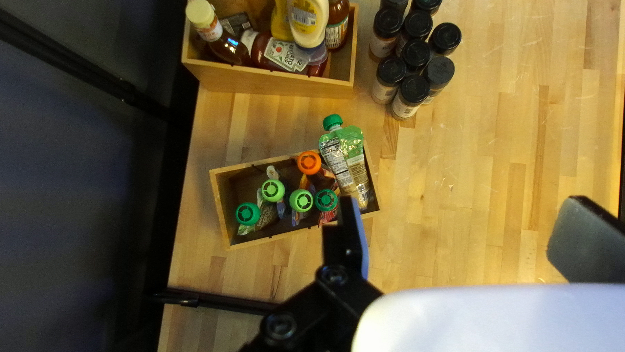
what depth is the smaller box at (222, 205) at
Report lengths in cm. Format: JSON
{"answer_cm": 55.0}
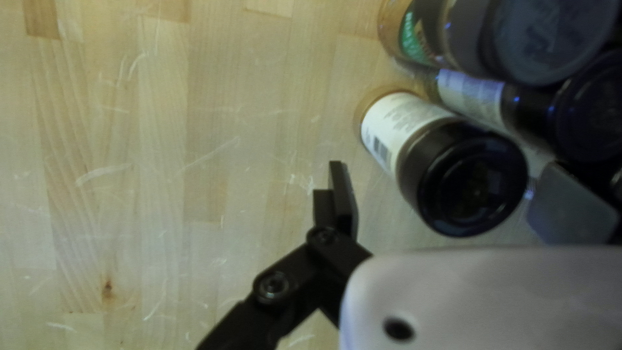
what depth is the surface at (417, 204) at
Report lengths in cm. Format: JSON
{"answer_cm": 13.3}
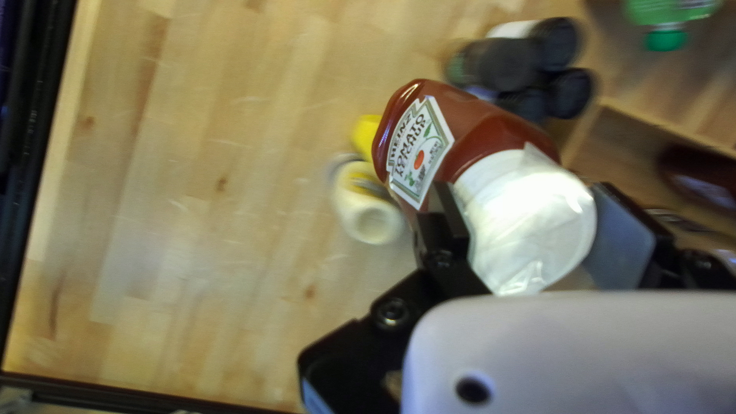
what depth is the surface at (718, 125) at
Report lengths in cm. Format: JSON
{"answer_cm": 52.0}
